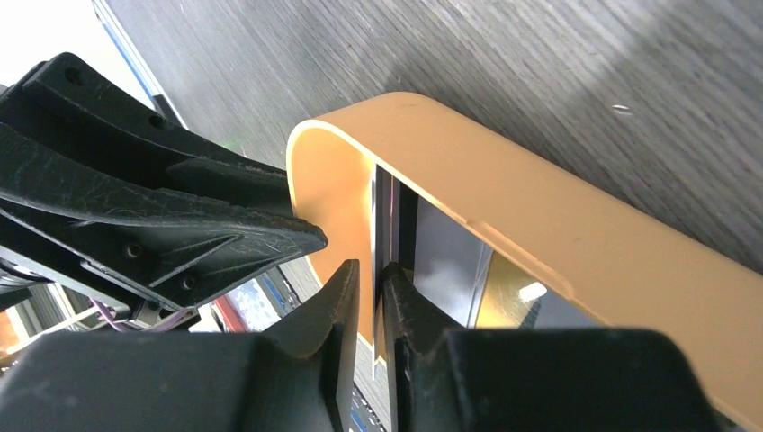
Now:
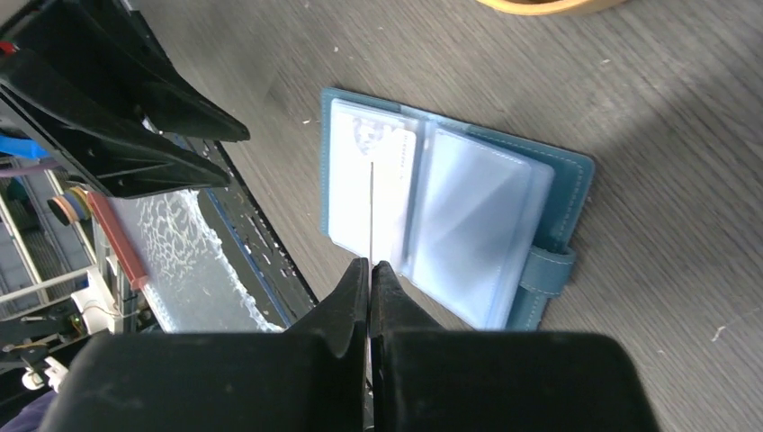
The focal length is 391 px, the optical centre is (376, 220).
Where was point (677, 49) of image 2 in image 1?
out of view
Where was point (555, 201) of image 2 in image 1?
out of view
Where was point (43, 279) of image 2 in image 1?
hidden
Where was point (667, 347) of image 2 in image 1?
out of view
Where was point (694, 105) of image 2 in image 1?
out of view
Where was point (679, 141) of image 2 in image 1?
out of view
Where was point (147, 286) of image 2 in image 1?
hidden
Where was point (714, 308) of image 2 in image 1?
out of view
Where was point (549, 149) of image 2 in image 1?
out of view
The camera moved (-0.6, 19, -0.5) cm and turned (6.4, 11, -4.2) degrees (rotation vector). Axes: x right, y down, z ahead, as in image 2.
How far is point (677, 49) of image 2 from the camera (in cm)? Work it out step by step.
Match in image 1: out of view, so can't triangulate
Depth by eye ≈ 12.6 cm
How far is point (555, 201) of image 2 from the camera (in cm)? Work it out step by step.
Match in image 1: out of view, so can't triangulate
Depth by eye ≈ 16.3 cm
